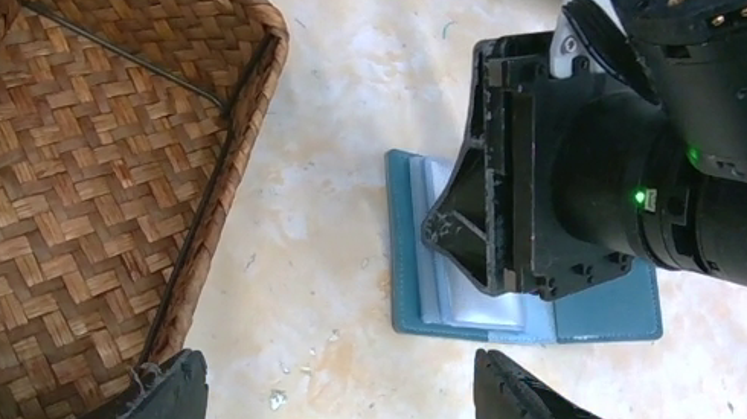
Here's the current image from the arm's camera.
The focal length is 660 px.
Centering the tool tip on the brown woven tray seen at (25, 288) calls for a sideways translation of 5 in to the left.
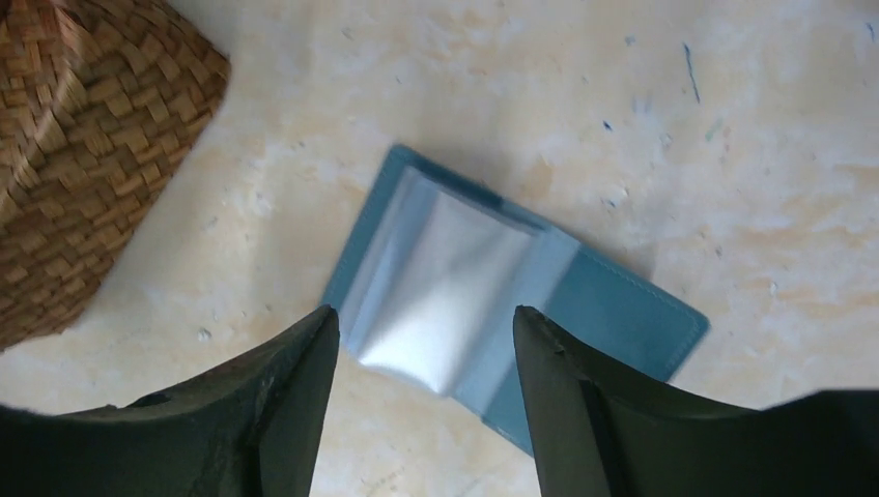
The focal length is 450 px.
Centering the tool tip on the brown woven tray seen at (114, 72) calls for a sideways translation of 4 in to the left.
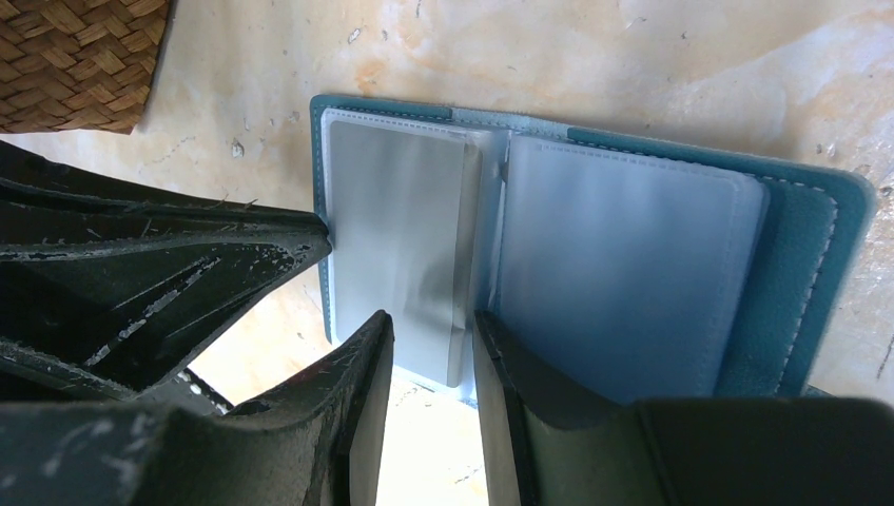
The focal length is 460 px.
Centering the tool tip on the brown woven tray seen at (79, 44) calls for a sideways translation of 6 in to the left.
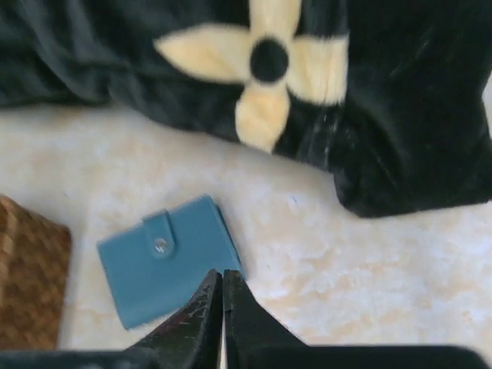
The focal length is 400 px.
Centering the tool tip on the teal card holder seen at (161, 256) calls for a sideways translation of 2 in to the left.
